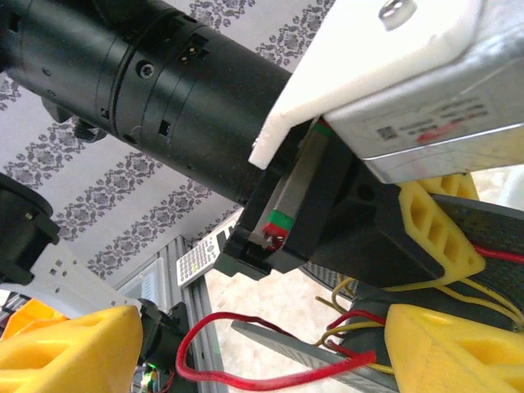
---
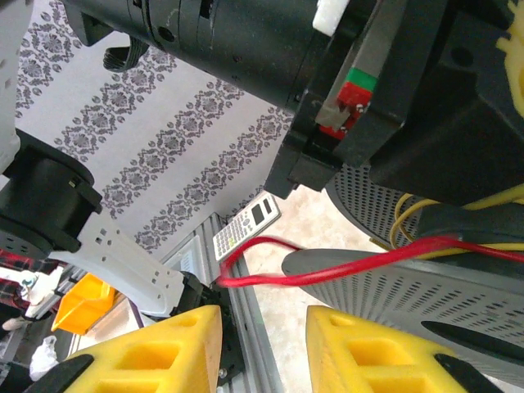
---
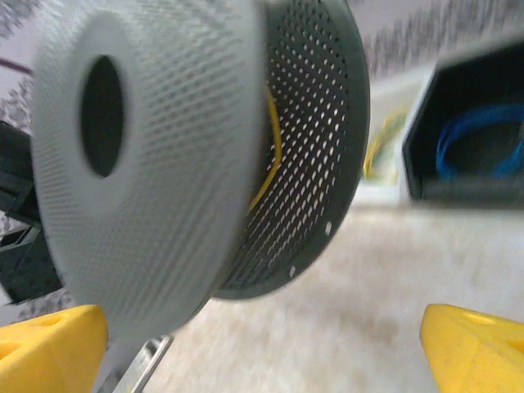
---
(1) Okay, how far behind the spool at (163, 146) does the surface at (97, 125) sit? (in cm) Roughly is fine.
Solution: 5 cm.
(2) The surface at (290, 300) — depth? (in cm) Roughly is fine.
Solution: 46 cm.
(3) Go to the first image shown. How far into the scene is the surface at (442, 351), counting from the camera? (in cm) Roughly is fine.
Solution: 7 cm.
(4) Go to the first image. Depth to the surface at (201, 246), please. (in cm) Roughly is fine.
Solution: 71 cm.
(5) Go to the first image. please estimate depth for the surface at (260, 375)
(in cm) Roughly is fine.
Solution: 46 cm.
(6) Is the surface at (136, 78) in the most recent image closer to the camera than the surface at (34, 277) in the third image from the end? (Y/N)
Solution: Y.
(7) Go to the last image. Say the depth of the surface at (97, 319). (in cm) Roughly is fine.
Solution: 9 cm.
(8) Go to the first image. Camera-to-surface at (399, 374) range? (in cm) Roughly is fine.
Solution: 9 cm.
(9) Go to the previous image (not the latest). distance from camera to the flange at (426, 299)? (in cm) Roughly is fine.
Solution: 11 cm.
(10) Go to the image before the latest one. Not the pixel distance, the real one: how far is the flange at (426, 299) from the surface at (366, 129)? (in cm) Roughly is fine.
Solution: 7 cm.
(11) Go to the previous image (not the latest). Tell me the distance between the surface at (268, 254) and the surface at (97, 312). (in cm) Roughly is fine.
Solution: 58 cm.
